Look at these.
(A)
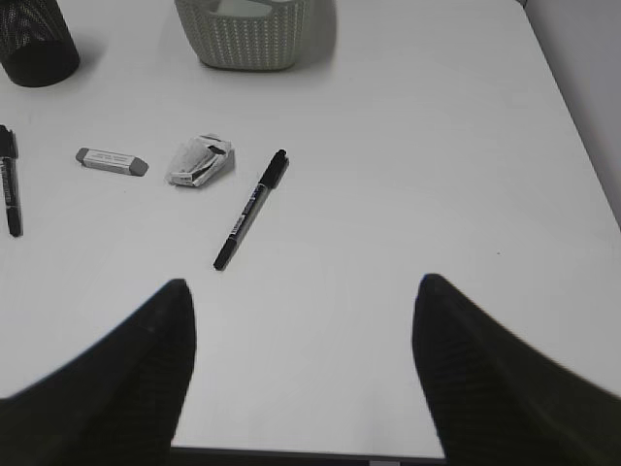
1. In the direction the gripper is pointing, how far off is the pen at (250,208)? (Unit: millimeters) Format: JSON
{"value_mm": 286}
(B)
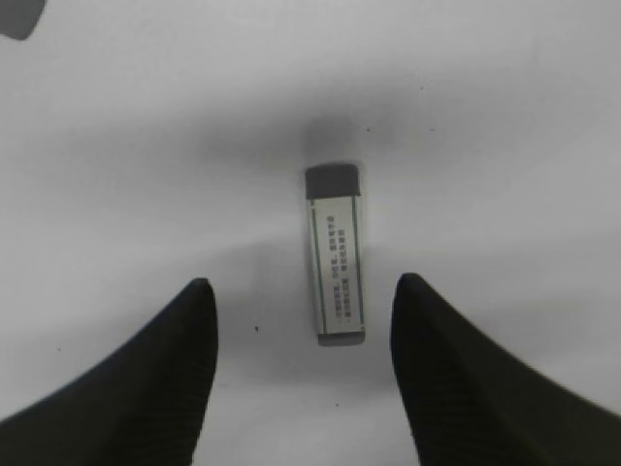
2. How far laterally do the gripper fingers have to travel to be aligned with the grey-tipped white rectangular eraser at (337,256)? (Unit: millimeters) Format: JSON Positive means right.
{"right_mm": 9}
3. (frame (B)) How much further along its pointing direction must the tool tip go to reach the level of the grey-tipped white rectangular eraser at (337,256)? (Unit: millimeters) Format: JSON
{"value_mm": 27}
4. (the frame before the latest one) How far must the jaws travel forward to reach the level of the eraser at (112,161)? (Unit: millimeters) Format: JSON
{"value_mm": 334}
